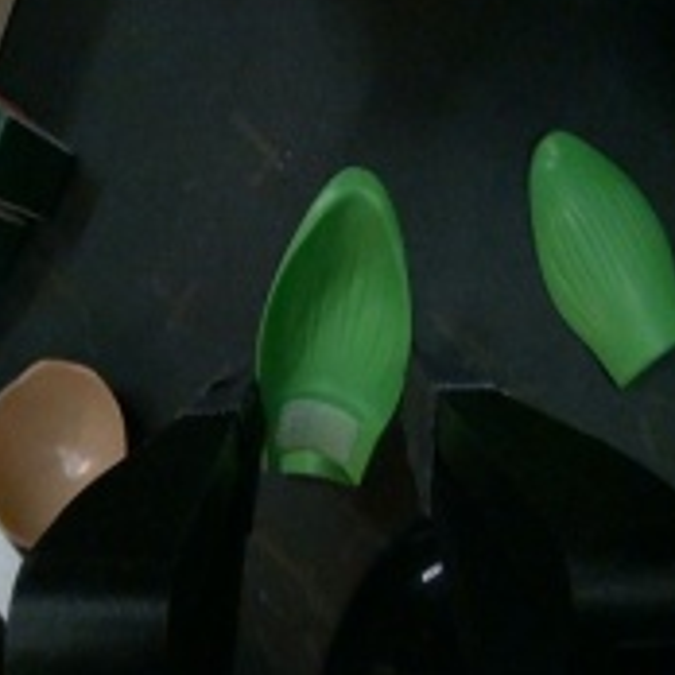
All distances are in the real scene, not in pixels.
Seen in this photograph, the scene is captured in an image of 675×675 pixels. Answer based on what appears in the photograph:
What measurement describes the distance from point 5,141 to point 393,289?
0.14 metres

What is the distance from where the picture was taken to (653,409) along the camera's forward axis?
18.2cm

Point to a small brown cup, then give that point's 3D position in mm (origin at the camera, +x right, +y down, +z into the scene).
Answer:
(48, 424), at (-94, 21, 192)

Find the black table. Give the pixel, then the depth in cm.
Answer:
(153, 48), 22.0 cm

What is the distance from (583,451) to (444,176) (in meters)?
0.12

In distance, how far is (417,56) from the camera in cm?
20.2

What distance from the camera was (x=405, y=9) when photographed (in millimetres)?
203

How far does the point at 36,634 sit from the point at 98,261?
0.541 feet

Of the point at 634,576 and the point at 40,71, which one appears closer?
the point at 634,576

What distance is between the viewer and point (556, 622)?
7.7cm

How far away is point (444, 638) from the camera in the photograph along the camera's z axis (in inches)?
7.25

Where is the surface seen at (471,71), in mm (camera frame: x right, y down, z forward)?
(43, -65, 198)

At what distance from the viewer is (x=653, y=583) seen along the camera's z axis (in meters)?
0.07

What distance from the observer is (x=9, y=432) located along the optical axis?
7.26 inches

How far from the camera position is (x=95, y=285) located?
0.714 feet

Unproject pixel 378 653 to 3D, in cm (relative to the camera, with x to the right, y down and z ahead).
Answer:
(1.2, 7.2, 18.8)

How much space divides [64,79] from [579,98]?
0.607 ft

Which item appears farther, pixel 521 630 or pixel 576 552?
pixel 521 630

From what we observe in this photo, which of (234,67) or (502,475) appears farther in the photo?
(234,67)
